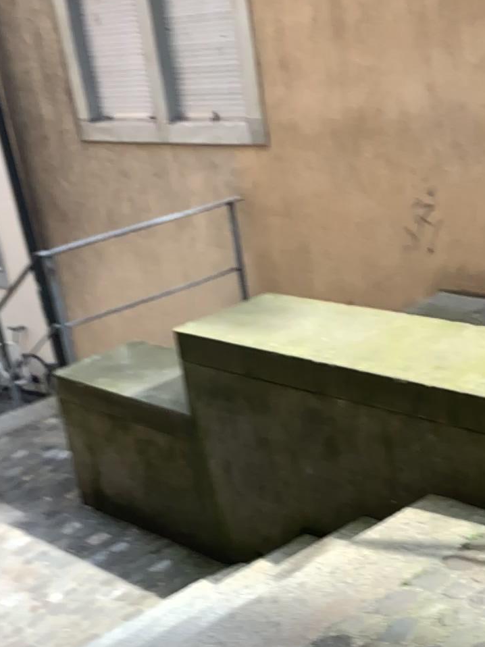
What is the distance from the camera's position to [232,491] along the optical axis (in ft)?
13.4

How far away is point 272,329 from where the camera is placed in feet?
12.8

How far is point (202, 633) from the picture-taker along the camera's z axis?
2917 millimetres

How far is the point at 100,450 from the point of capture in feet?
15.8

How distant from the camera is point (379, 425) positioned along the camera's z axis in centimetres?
339

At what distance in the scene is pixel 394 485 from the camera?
343 cm

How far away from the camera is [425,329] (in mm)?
3750

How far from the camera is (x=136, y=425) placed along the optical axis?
14.9ft

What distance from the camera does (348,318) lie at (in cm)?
399
